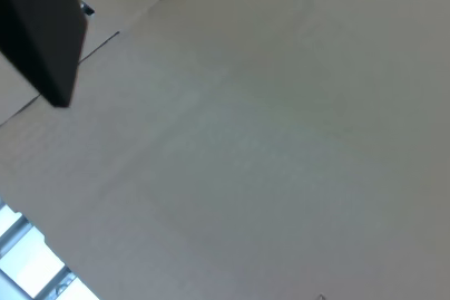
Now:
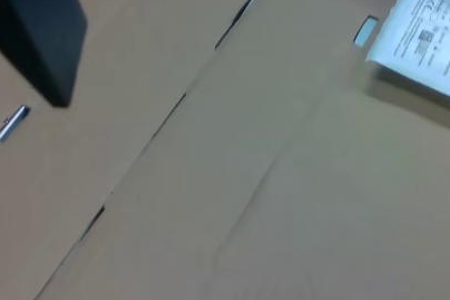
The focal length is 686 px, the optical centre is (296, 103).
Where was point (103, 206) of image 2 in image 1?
out of view
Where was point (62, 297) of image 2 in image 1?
out of view
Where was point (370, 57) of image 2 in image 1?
out of view
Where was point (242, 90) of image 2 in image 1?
out of view
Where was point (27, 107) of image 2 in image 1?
out of view
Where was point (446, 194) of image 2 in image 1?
out of view
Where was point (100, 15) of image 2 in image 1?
out of view
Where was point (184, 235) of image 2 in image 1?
out of view
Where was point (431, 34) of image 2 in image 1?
out of view
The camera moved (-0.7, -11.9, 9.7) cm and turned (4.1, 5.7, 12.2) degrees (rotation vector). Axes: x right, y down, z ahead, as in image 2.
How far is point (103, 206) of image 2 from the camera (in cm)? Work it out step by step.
Match in image 1: out of view, so can't triangulate
Depth by eye ≈ 39.5 cm
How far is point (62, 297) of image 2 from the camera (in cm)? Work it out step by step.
Match in image 1: out of view, so can't triangulate
Depth by eye ≈ 36.6 cm
